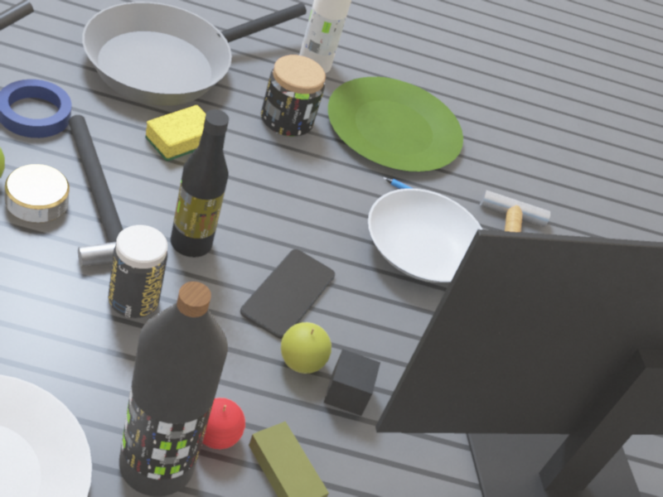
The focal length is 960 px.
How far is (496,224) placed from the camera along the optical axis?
1541 mm

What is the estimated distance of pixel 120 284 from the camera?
1.20m

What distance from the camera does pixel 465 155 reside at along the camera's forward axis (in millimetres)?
1640

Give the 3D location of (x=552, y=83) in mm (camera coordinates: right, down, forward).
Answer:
(426, -319, 1856)

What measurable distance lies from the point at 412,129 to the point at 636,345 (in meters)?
0.71

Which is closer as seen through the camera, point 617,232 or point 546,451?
point 546,451

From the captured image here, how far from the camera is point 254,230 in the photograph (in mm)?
1401

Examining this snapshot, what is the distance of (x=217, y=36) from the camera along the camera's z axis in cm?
162.8

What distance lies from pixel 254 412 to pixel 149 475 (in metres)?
0.18

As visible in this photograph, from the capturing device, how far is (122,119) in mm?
1490

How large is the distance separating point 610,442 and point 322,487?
1.125ft

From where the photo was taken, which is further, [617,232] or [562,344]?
[617,232]

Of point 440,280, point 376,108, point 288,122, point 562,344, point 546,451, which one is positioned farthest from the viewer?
point 376,108

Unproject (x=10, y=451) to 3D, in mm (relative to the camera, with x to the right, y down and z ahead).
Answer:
(-359, 228, 1076)

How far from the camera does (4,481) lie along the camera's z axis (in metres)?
1.05

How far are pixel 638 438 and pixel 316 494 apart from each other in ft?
1.59

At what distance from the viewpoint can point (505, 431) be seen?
1135 millimetres
